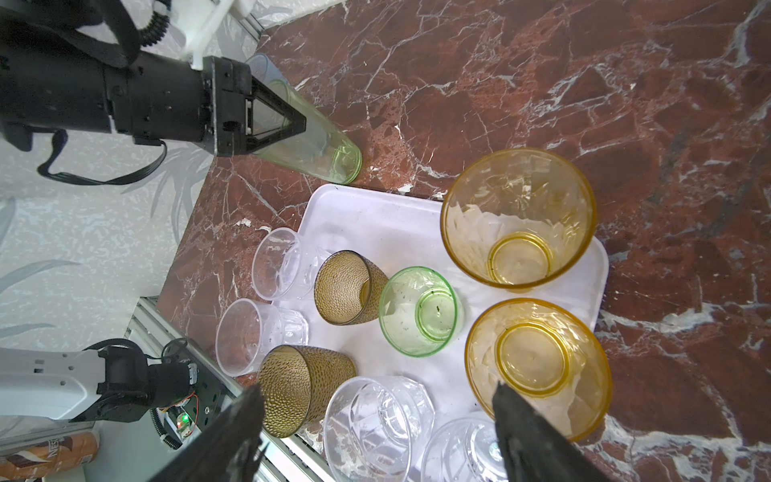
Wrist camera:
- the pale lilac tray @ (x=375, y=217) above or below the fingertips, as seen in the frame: above
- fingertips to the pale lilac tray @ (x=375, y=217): 12 in
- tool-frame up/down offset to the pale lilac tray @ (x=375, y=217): down: 2 in
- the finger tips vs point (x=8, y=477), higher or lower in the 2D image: higher
